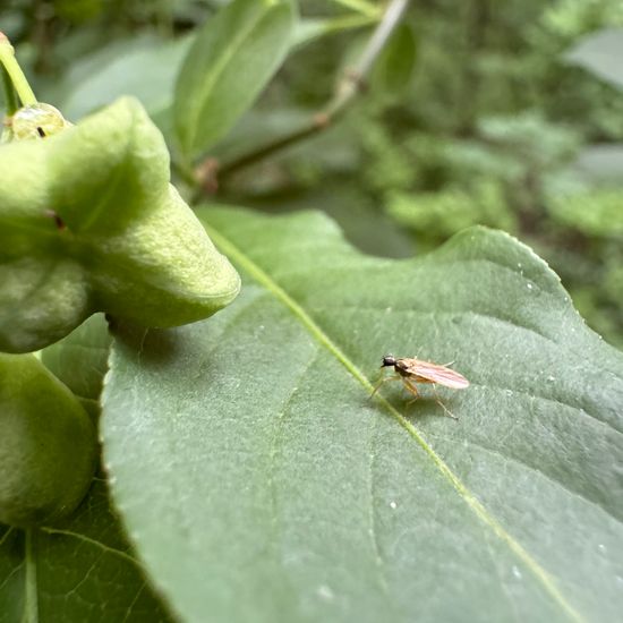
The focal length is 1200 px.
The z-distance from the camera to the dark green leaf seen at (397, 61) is nineteen centimetres.
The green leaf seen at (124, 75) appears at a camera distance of fifteen centimetres.
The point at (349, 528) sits eight centimetres from the camera.
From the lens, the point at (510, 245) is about nine centimetres away.
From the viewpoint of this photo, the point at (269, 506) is eight centimetres away.
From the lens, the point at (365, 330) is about nine centimetres away.
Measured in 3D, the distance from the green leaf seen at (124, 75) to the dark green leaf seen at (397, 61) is five centimetres.
